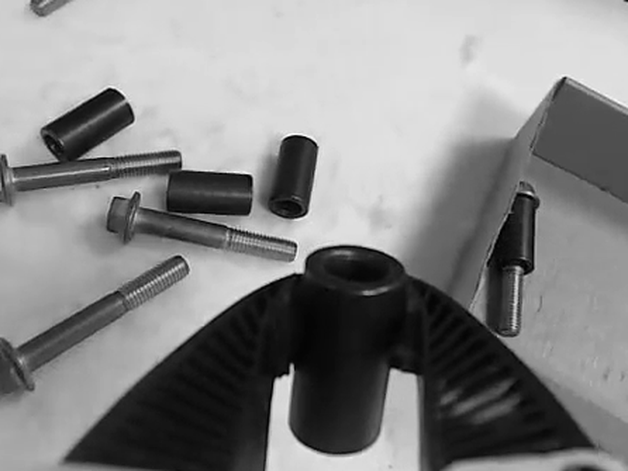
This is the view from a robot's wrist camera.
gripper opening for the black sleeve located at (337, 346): 1.8 centimetres
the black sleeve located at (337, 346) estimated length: 4.4 centimetres
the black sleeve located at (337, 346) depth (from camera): 12.1 centimetres
